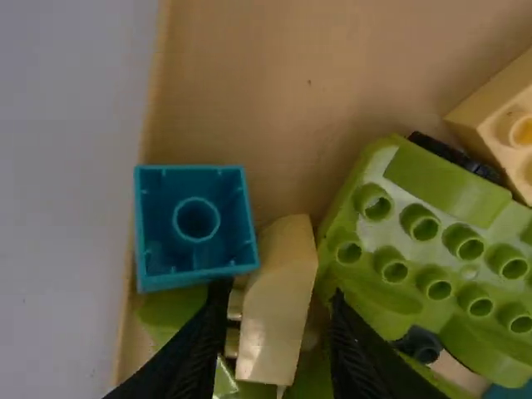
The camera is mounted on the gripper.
Prompt: How long would the pale yellow block be if I held it up to a ruler, in millimetres? Digits only.
Response: 56

Prompt: the pale yellow block, width
(Unit: millimetres) Digits only.
Response: 19

